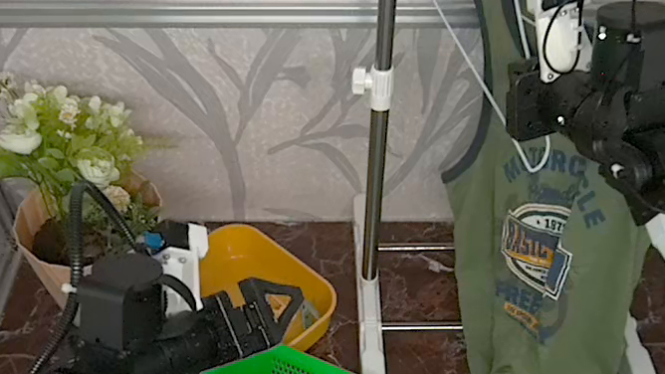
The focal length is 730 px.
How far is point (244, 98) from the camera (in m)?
1.094
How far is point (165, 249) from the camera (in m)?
0.687
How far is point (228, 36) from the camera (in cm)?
101.4
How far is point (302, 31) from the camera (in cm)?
101.0
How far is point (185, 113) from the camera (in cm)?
111.3
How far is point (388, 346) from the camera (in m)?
1.060
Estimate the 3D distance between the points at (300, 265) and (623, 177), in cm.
60.2
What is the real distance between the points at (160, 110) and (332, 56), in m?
0.273
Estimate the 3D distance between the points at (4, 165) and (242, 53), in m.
0.355
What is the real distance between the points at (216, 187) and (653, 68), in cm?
80.2
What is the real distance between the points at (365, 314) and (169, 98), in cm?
43.3
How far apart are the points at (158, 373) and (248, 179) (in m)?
0.625
